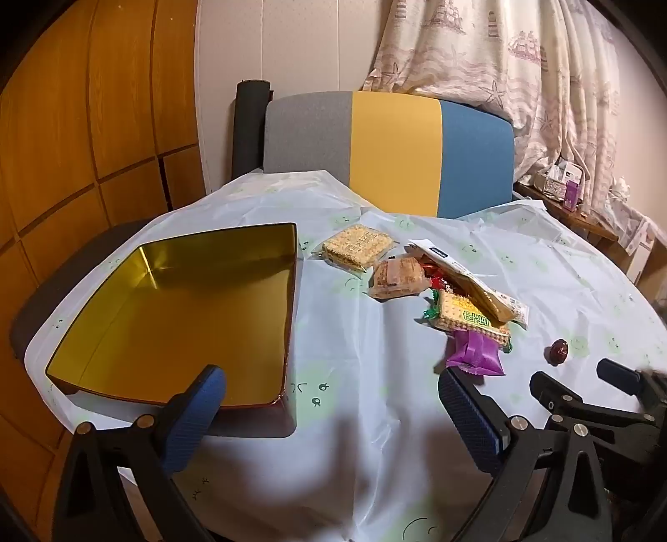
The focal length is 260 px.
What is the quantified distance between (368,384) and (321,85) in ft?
4.333

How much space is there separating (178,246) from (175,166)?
102.3cm

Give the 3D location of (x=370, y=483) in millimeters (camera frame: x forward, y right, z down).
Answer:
(138, 27, 132)

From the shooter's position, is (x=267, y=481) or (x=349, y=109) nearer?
(x=267, y=481)

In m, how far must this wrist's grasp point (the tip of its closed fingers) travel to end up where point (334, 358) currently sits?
0.099

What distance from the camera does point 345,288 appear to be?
0.307m

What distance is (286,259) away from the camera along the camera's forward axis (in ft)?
1.200

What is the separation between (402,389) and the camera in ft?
0.654

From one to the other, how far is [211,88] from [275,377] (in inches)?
60.46

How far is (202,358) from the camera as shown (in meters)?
0.227

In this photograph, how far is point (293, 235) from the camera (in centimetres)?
35.4

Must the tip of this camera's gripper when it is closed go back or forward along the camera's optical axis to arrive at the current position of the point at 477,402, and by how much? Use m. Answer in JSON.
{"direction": "back", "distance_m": 0.060}

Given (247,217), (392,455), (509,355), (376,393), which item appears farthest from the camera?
(247,217)

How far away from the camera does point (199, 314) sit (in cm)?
27.7

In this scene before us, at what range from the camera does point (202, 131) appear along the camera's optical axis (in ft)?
3.705

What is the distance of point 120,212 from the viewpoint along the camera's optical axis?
717mm

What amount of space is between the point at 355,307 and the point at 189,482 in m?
0.237

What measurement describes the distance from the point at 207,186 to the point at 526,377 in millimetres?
1650

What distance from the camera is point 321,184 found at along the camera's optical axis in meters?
0.789

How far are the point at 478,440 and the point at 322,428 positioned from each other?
13.4 centimetres

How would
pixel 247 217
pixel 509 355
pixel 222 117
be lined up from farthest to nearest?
pixel 222 117 > pixel 247 217 > pixel 509 355

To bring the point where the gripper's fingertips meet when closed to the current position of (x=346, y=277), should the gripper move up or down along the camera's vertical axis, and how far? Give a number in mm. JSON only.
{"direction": "up", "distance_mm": 52}

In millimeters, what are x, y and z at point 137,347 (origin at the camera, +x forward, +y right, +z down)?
(231, -225, 66)

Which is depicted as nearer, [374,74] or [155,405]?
[155,405]

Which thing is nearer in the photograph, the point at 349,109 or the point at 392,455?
the point at 392,455

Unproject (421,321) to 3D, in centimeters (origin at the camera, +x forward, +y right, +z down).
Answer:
(26.2, 9.7, 3.2)

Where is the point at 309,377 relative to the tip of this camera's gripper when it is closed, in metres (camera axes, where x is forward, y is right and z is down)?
(0.080, -0.018, 0.039)
